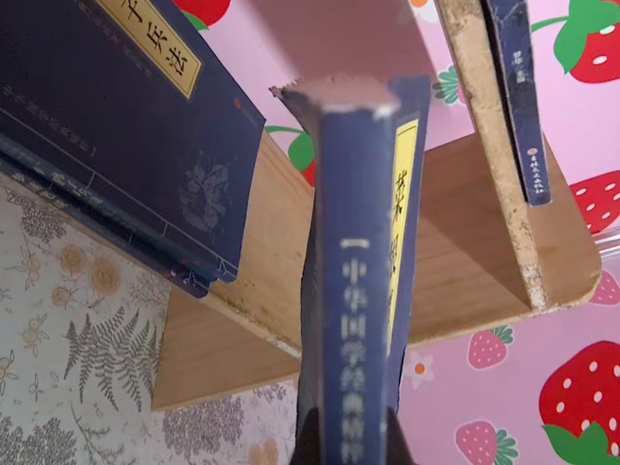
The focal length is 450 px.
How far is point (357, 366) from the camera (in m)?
0.062
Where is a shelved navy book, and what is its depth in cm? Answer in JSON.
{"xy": [79, 84], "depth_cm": 21.5}
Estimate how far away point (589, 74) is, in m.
0.546
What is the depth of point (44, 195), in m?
0.212
